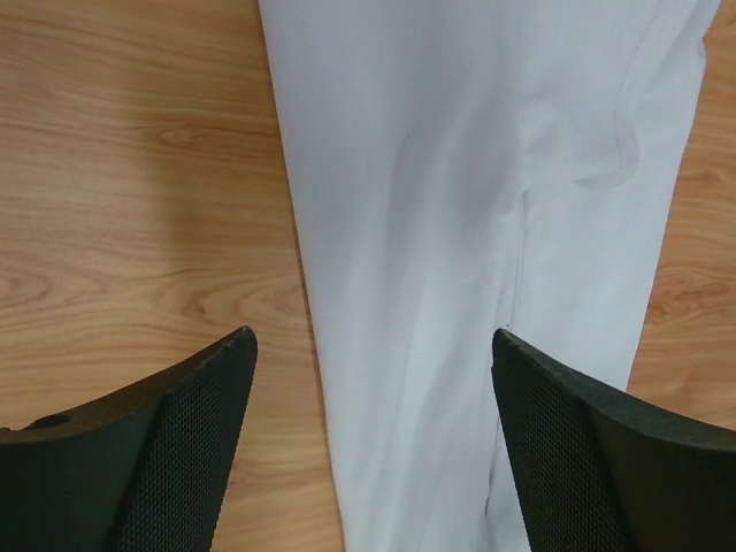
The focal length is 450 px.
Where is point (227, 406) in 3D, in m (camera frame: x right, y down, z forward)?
(-0.039, 0.034, 0.118)

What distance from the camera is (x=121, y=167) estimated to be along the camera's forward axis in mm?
162

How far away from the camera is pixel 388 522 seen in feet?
0.959

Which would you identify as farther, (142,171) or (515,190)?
(515,190)

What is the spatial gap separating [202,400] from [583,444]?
0.080 m

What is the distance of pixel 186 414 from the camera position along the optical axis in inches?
3.68

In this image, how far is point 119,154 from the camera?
0.525ft

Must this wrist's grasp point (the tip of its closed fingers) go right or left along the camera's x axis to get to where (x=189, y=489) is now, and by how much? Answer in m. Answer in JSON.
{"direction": "left", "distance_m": 0.039}

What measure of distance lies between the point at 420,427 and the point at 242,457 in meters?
0.102

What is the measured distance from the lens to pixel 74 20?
0.141m

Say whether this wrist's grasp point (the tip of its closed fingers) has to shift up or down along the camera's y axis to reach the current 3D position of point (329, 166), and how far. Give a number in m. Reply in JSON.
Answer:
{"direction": "up", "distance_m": 0.067}

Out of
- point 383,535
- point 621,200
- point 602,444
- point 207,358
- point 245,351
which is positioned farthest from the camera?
point 383,535

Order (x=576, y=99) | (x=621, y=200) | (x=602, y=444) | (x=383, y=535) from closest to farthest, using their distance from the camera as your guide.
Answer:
(x=602, y=444) → (x=576, y=99) → (x=621, y=200) → (x=383, y=535)

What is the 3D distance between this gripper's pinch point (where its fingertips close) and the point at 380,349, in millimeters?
85

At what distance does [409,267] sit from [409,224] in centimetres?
2.2

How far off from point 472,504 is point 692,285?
217 millimetres

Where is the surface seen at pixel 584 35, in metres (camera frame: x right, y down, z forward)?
(0.095, -0.112, 0.202)

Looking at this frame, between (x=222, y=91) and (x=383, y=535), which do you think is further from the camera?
(x=383, y=535)

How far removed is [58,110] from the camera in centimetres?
14.9

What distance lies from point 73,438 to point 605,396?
3.64 inches

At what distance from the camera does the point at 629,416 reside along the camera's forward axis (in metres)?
0.077

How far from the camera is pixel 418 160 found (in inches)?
7.88

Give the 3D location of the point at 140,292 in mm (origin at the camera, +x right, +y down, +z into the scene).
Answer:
(-96, 5, 181)

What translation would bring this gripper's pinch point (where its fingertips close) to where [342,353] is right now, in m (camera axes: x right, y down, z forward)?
(-0.016, 0.017, 0.076)

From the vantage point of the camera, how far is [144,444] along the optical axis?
0.077 metres

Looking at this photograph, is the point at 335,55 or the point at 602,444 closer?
the point at 602,444

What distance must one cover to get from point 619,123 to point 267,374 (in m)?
0.219
